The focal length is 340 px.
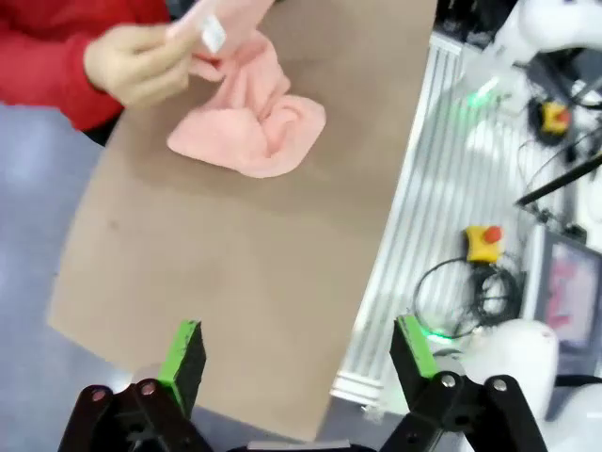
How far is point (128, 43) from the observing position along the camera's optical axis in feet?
0.96

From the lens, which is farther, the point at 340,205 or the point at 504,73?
the point at 504,73

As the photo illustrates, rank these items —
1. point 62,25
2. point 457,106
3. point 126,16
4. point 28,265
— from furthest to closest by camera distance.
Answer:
point 28,265, point 457,106, point 126,16, point 62,25

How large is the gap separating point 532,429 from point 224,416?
1577 millimetres

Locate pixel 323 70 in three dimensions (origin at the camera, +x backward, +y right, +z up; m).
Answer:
(-0.685, 0.049, 0.349)

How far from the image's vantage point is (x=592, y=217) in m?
0.74

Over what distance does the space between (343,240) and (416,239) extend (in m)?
0.24

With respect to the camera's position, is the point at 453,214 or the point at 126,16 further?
the point at 453,214

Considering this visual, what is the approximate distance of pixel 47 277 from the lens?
1.42 meters

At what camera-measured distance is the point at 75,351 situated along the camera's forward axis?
1377mm

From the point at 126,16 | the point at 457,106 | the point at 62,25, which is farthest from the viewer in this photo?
the point at 457,106

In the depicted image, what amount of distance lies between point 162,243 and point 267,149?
0.26 metres

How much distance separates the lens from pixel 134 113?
651 mm

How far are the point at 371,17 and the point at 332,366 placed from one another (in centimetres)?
79.9

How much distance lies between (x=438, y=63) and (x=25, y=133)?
2210 mm

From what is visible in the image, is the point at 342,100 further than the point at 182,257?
Yes

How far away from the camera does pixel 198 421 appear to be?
1.37 m

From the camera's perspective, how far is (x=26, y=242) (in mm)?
1446

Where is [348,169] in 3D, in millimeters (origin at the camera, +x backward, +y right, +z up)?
(-643, 92, 119)

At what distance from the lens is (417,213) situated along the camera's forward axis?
2.555 ft

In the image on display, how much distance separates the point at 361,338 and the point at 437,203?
1.210 feet

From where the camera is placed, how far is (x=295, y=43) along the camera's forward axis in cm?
69.7

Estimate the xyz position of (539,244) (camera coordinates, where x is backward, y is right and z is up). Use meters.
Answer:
(-0.708, 0.598, -0.033)
